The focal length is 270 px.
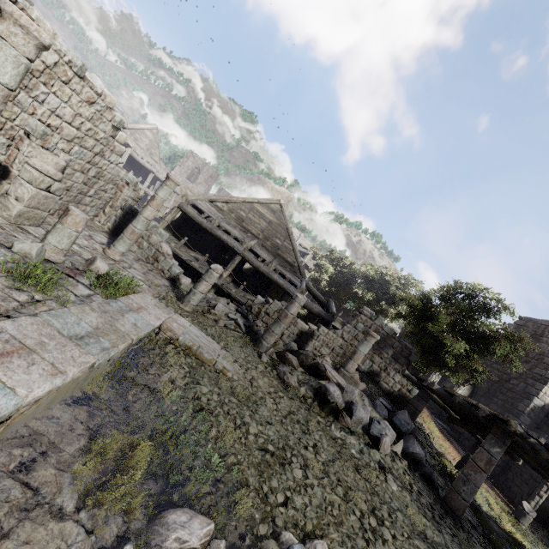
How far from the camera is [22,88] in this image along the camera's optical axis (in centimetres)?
667

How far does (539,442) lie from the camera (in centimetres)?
752

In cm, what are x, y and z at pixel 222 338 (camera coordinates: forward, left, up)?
(1020, 193, -238)

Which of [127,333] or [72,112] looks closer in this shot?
[127,333]

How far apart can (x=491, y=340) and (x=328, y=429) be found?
35.8 ft

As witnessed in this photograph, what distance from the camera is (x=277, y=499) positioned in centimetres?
516

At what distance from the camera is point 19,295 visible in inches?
202

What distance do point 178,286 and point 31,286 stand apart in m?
7.91

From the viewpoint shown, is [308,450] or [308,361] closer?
[308,450]

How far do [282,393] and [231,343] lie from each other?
2634 millimetres

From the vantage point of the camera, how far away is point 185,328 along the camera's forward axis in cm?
859

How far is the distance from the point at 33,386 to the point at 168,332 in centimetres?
455

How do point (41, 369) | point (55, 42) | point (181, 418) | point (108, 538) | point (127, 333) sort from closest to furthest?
point (108, 538)
point (41, 369)
point (181, 418)
point (127, 333)
point (55, 42)

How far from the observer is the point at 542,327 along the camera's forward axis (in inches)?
721

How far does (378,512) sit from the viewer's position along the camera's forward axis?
20.2 feet

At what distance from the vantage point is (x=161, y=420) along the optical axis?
16.9 ft

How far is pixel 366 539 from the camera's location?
5.45m

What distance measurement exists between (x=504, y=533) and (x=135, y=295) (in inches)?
626

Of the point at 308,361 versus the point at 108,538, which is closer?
the point at 108,538

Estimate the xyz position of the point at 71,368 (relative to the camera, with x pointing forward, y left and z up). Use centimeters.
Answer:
(404, 298, -138)

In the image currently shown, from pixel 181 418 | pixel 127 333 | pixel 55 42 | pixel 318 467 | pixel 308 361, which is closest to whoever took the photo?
pixel 181 418

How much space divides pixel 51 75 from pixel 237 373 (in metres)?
9.43

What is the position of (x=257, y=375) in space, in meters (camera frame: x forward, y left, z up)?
(8.97, 0.55, -3.29)
